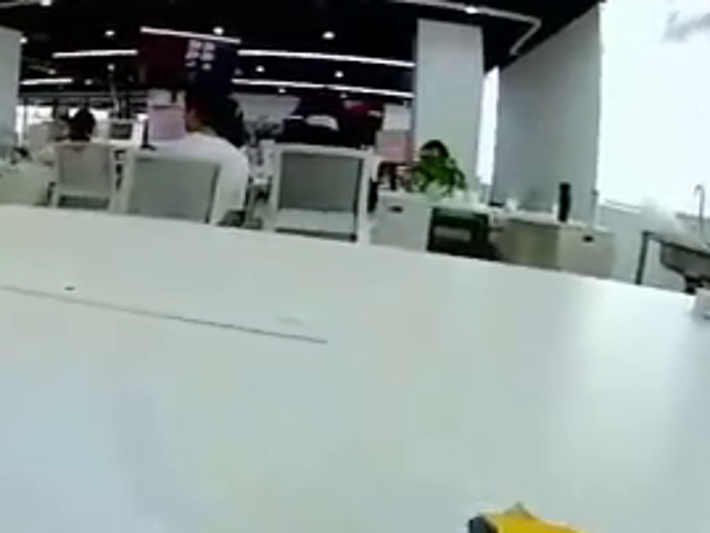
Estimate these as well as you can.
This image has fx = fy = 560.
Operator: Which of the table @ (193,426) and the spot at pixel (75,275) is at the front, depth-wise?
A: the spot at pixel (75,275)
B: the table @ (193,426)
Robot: B
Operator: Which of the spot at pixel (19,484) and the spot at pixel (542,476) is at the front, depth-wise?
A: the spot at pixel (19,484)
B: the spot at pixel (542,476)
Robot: A
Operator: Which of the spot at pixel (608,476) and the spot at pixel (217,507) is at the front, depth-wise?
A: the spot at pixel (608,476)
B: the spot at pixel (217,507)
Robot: B
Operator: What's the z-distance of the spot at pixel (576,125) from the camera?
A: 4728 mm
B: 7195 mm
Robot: A
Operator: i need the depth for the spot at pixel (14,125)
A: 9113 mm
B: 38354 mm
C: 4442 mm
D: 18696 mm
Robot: C
